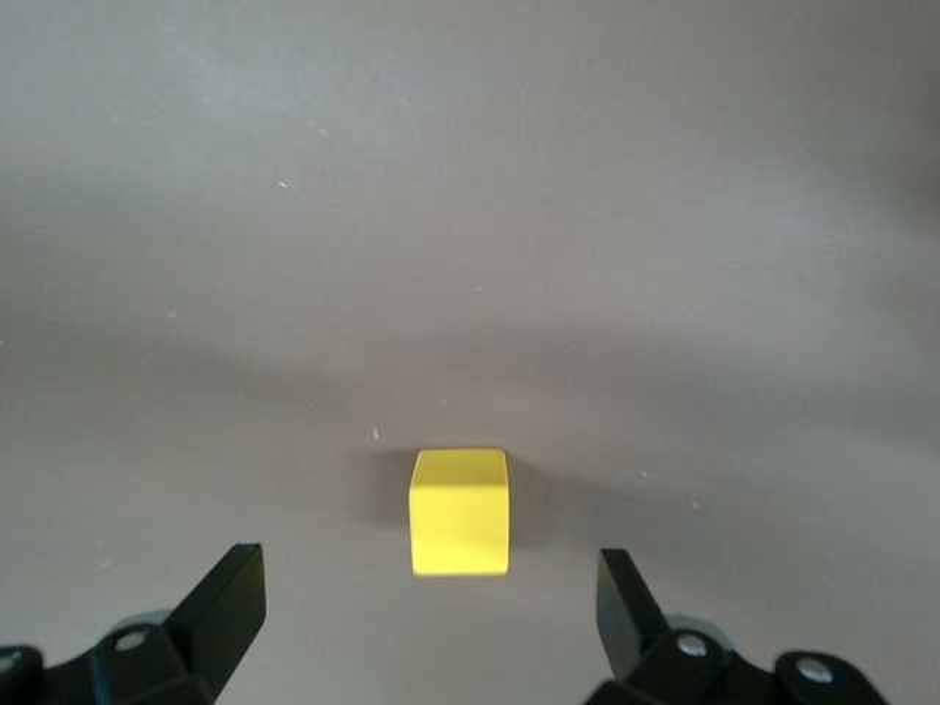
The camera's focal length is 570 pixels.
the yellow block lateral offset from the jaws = Right: 0.5 centimetres
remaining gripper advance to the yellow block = 11.0 centimetres
